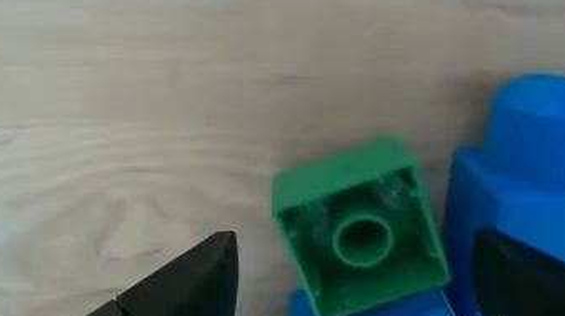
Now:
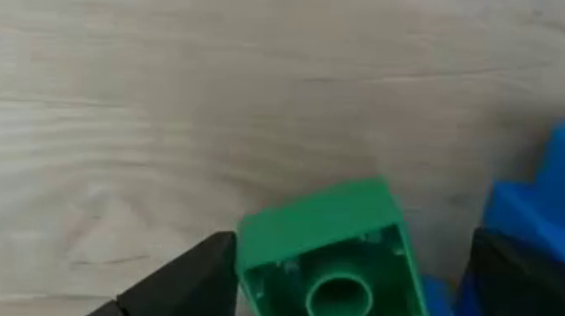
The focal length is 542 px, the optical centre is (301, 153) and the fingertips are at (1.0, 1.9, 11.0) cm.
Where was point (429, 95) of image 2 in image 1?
[387, 79]
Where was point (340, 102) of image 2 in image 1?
[312, 95]
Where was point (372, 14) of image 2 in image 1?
[330, 16]
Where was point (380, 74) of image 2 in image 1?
[343, 66]
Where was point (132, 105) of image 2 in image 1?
[140, 118]
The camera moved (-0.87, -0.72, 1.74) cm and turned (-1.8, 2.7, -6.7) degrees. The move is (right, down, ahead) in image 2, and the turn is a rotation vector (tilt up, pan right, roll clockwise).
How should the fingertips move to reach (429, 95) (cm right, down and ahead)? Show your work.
In image 1: (387, 79)
Lens distortion: small
Corrected for the turn = (387, 79) rotated by (1.8, -2.7, 6.7) degrees = (370, 71)
Shift in x = 370 - 429 = -59 px
Pixels from centre = 370 - 301 = 69 px
Depth = (focal length × move right - pixels from centre × move ahead) / shift = (542 × (-0.87) - 69 × 1.74) / (-59) = (-471.54 - 120.06) / (-59) = -591.6 / (-59) = 10.0 cm
Right of the camera = (x - centre x) × depth / focal length = (429 - 301) × 10.0 / 542 = 2.4 cm
Down from the camera = (y - centre y) × depth / focal length = (95 - 153) × 10.0 / 542 = -1.1 cm
Offset = (right, down, depth) - fingertips = (2.4, -1.1, 10.0) - (1.0, 1.9, 11.0) = (1.4, -3.0, -1.0) cm
Between the fingers? no
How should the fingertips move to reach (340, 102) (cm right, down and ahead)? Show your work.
In image 1: (312, 95)
Lens distortion: small
Corrected for the turn = (312, 95) rotated by (1.8, -2.7, 6.7) degrees = (294, 78)
Shift in x = 294 - 340 = -46 px
Pixels from centre = 294 - 301 = -7 px
Depth = (focal length × move right - pixels from centre × move ahead) / shift = (542 × (-0.87) - (-7) × 1.74) / (-46) = (-471.54 - (-12.18)) / (-46) = -459.36 / (-46) = 10.0 cm
Right of the camera = (x - centre x) × depth / focal length = (340 - 301) × 10.0 / 542 = 0.7 cm
Down from the camera = (y - centre y) × depth / focal length = (102 - 153) × 10.0 / 542 = -0.9 cm
Offset = (right, down, depth) - fingertips = (0.7, -0.9, 10.0) - (1.0, 1.9, 11.0) = (-0.3, -2.8, -1.0) cm
Between the fingers? no
